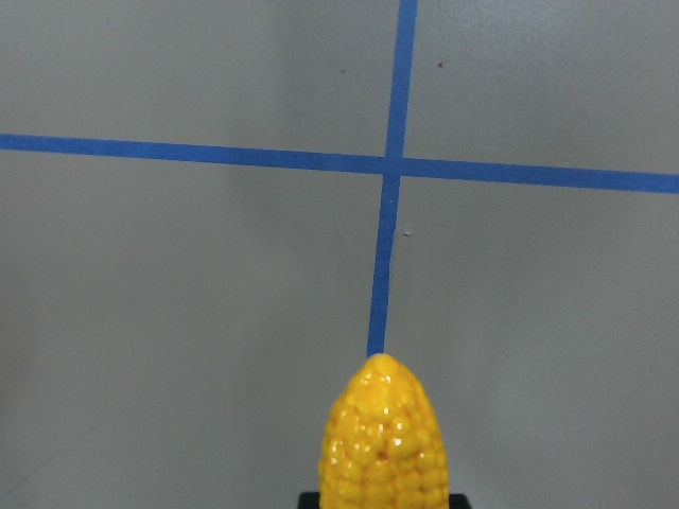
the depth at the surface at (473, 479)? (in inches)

Somewhere near 11.4 inches.

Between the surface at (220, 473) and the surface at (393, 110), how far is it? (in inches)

~9.7 inches

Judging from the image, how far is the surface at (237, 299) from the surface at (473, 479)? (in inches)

~6.9 inches

